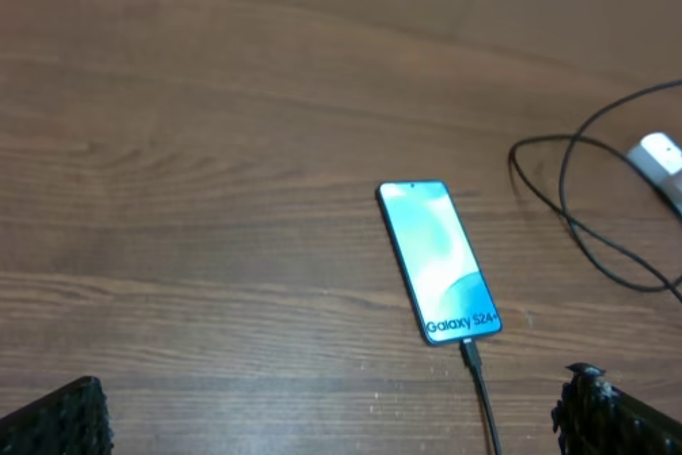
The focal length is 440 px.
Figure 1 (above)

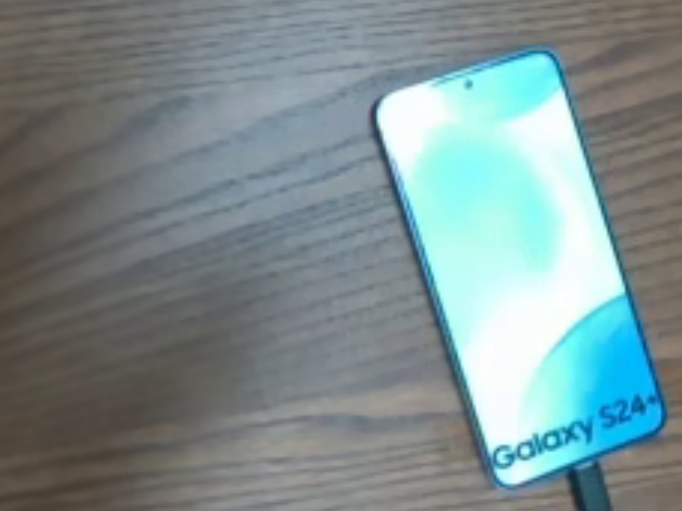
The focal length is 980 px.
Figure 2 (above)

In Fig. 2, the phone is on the right.
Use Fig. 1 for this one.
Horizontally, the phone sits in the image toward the right.
